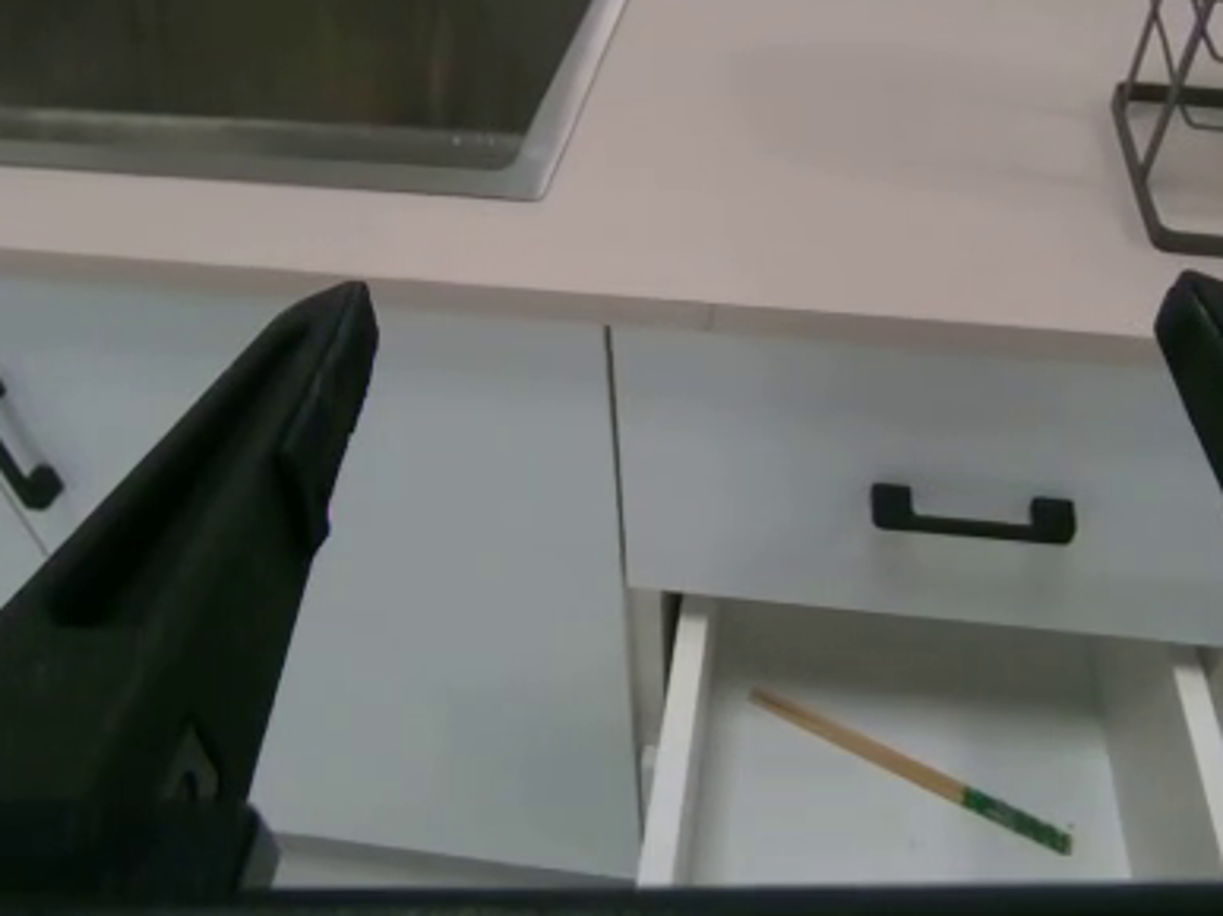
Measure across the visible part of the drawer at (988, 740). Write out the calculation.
Physical span ~ 32.3 cm
Edges: (662, 740), (1221, 740)
Span in the image = 1221 - 662 = 559 px
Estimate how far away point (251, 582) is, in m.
0.095
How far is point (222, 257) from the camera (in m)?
0.464
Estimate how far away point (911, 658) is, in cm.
77.1
